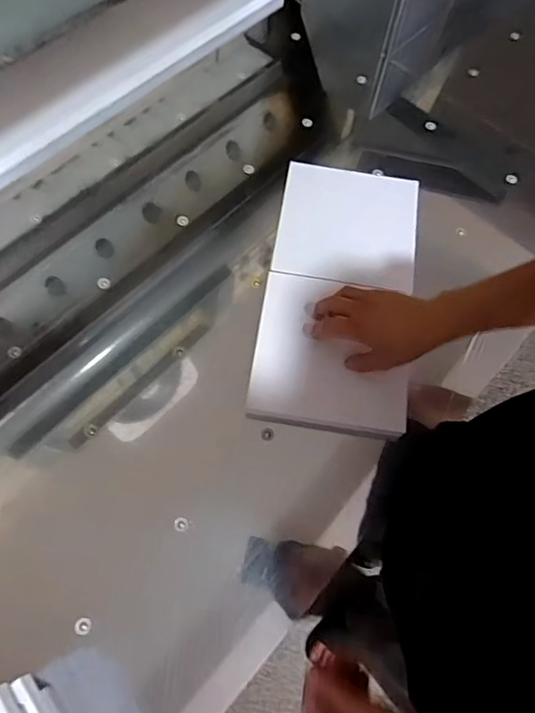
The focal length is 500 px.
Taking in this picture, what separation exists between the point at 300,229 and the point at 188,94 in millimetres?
498

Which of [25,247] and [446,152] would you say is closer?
[25,247]

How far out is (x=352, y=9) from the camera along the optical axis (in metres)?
0.94

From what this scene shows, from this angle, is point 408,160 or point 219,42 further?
point 408,160

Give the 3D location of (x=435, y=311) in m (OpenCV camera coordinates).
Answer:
(0.179, -0.048, 0.530)

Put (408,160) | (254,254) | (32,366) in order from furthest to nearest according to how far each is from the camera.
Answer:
(254,254)
(408,160)
(32,366)

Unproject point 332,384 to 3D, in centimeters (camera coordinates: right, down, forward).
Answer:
(8.1, 3.4, 62.2)

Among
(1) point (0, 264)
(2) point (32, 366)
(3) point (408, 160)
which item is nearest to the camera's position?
(1) point (0, 264)

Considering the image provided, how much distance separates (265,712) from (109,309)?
1006 millimetres

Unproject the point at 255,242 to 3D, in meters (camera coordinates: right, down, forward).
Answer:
(-0.027, -0.266, 1.164)

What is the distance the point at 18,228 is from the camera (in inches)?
35.20

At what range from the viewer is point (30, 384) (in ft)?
3.18

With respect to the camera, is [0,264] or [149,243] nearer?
[0,264]

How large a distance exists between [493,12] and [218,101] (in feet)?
1.85

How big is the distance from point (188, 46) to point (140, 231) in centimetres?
33.9

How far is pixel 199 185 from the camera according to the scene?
3.449ft

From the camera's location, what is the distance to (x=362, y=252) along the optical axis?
2.305ft

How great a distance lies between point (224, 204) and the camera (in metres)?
1.08

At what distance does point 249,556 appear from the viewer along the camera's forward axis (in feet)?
3.64

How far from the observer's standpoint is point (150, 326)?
1.11m

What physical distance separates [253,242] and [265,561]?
710 mm

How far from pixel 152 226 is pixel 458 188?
634 mm

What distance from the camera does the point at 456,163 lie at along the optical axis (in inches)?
40.45
